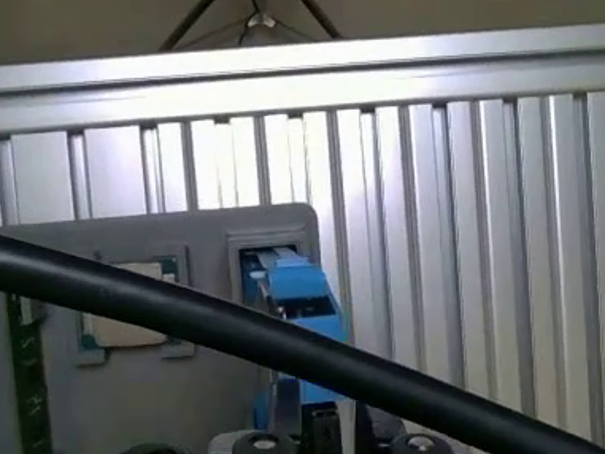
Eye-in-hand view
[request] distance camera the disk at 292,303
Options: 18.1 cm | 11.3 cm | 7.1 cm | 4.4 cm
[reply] 18.1 cm
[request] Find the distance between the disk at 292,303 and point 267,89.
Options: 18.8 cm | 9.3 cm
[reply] 18.8 cm
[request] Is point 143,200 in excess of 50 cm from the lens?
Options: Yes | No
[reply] No
